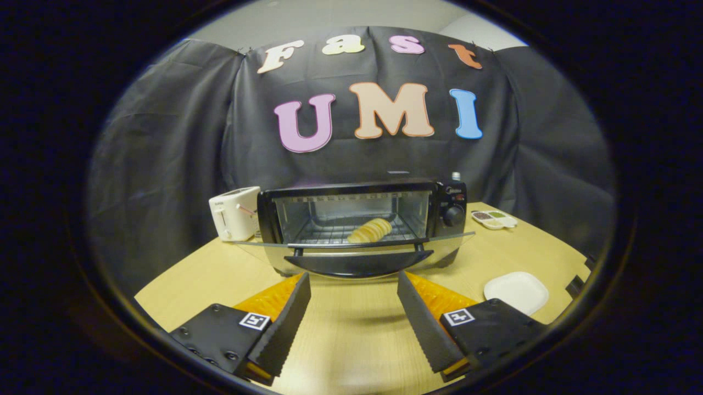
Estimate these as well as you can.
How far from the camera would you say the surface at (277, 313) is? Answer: 7.7 cm
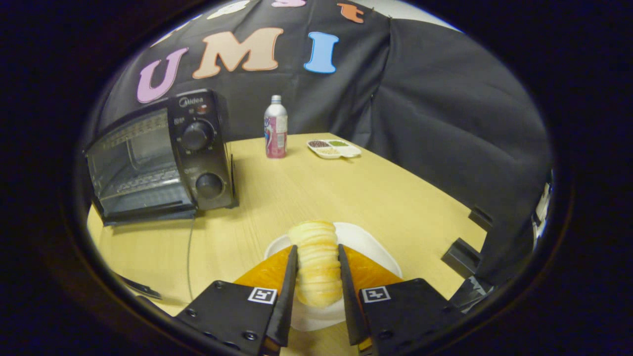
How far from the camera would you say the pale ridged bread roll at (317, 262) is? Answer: 10.9 cm
